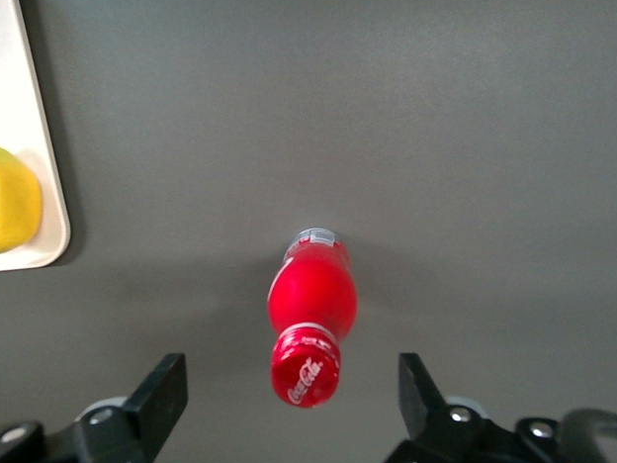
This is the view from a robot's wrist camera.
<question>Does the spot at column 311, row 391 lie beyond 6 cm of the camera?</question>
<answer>Yes</answer>
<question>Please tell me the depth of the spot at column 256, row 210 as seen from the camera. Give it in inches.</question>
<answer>Roughly 12.2 in</answer>
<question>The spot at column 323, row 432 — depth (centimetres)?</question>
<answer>Roughly 34.4 cm</answer>
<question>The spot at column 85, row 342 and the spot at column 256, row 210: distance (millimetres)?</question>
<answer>Roughly 195 mm</answer>
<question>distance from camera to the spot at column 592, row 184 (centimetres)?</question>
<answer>Roughly 29.7 cm</answer>
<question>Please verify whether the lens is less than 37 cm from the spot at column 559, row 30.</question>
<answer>Yes</answer>
